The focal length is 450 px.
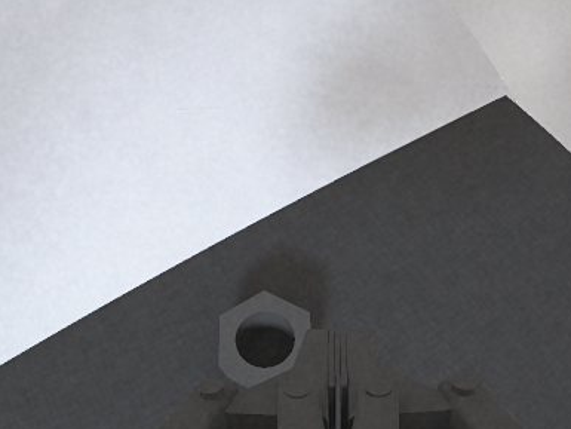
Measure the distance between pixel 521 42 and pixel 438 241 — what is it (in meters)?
1.667

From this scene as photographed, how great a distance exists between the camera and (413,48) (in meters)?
0.323

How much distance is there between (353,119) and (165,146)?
0.394ft

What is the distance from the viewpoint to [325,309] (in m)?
0.208

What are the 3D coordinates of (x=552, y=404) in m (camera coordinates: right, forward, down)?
(0.125, 0.172, 0.090)

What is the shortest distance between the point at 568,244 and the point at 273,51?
24.5 centimetres

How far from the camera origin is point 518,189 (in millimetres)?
243

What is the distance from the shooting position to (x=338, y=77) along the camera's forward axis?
303 millimetres

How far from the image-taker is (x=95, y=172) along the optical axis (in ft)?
0.864

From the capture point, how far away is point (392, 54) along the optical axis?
0.318m

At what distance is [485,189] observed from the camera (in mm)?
244

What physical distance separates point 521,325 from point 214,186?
0.596 feet

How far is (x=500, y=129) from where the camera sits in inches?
10.66

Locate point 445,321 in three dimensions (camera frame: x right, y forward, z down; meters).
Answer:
(0.076, 0.200, 0.051)
